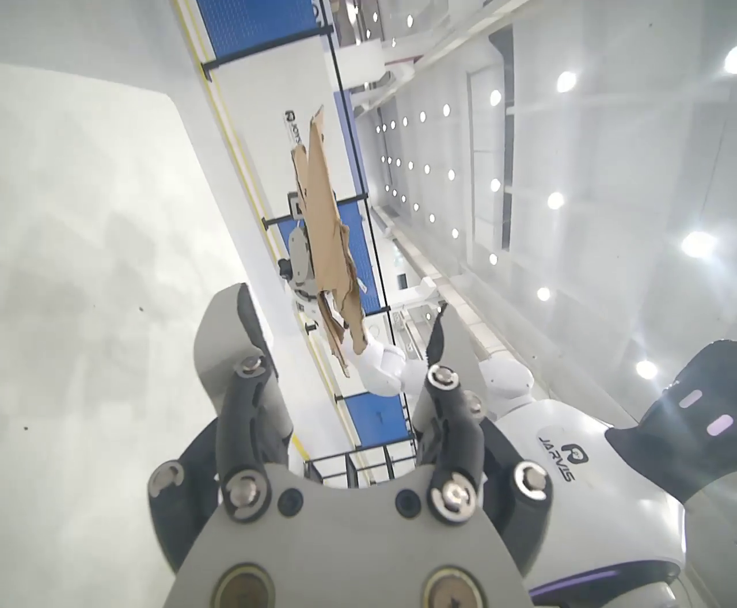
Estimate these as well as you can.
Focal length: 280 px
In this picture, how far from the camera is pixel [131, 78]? Approximately 1.29m.
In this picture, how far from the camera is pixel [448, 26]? Approximately 4.41m.
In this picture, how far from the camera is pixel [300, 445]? Approximately 2.44m.
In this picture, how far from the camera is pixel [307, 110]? Approximately 2.50m.
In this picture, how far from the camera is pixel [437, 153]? Approximately 6.41m.
